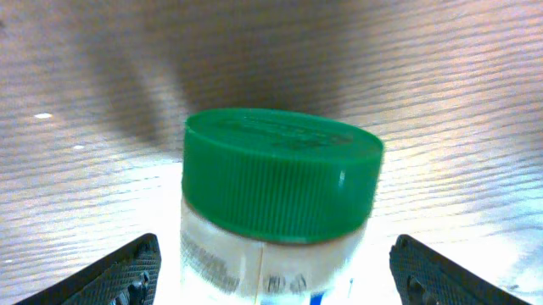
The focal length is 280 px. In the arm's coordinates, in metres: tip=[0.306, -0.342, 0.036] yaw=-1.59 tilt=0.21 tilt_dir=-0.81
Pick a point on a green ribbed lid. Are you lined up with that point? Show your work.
Green ribbed lid: pixel (282, 166)
Going straight down, the gripper lands at: (271, 250)
Offset right in the image: about 0.000 m
Offset up in the image: about 0.037 m
Image right, in the arm's axes = (cos(yaw), sin(yaw)) = (cos(-1.59), sin(-1.59)) = (-0.019, -1.000)
Image up, in the arm's axes = (-sin(yaw), cos(yaw)) = (1.000, -0.019)
Move = offset right * image right + offset up * image up = 0.000 * (-0.019, -1.000) + 0.037 * (1.000, -0.019) = (0.037, -0.001) m
Target = tip + move = (0.306, -0.342) + (0.037, -0.001) = (0.343, -0.343) m
Length of the move = sqrt(0.037^2 + (-0.001)^2) = 0.037 m
Lined up (within 0.02 m)? 0.037 >= 0.02, so no
